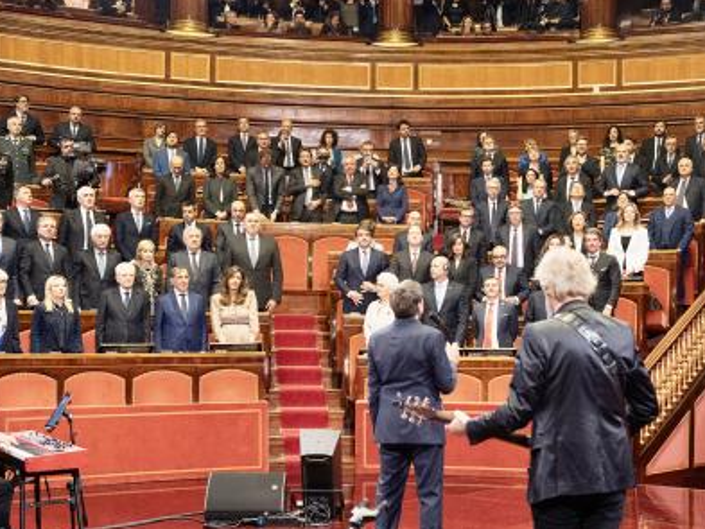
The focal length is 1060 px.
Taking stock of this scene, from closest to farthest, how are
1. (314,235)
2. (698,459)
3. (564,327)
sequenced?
(564,327) < (698,459) < (314,235)

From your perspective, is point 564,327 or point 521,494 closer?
point 564,327

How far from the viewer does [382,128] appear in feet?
42.6

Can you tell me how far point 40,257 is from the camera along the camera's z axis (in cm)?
756

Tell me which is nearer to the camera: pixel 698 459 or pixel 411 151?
pixel 698 459

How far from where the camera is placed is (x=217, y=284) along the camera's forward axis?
780 cm

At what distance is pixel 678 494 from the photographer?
6519 mm

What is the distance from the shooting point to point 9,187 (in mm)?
8992

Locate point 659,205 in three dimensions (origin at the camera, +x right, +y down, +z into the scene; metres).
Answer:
(2.83, -0.55, 9.67)

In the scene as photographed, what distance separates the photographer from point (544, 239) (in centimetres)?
883

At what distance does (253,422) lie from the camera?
23.9ft

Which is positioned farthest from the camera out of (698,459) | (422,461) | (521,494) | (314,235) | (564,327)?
(314,235)

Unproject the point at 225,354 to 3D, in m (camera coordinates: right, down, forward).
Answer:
(-0.86, 0.61, 7.28)

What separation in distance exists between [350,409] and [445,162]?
5406mm

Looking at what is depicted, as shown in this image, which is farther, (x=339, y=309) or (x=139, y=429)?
(x=339, y=309)

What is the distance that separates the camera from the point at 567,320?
2871 millimetres

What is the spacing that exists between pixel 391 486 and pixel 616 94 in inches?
361

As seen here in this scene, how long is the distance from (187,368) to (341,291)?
5.19 ft

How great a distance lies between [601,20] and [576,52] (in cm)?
54

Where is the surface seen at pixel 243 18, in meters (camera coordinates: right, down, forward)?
(-1.40, -3.16, 13.91)

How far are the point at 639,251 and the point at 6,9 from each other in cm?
755

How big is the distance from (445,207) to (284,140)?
1828 mm

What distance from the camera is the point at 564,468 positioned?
2.77 meters
